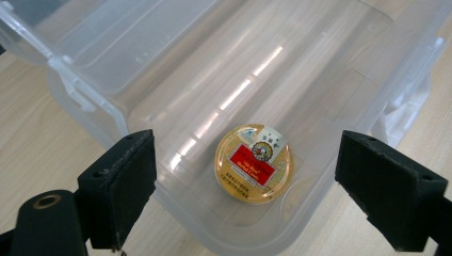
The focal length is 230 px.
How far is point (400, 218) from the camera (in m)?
0.068
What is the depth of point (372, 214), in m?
0.078
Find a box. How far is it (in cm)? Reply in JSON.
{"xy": [187, 68], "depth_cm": 26.5}
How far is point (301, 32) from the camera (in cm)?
27.6
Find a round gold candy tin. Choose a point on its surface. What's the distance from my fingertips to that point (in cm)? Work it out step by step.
Where the fingertips would meet: pixel (245, 143), depth ≈ 11.4 cm
Round gold candy tin: pixel (253, 156), depth ≈ 20.2 cm
Ahead = object depth - fingertip depth = 20.2 - 11.4 = 8.8 cm
Right of the fingertips ≈ 1.4 cm
Down from the fingertips ≈ 1.7 cm
Distance = √(ahead² + right² + down²) = √(8.8² + 1.4² + 1.7²) = 9.1 cm
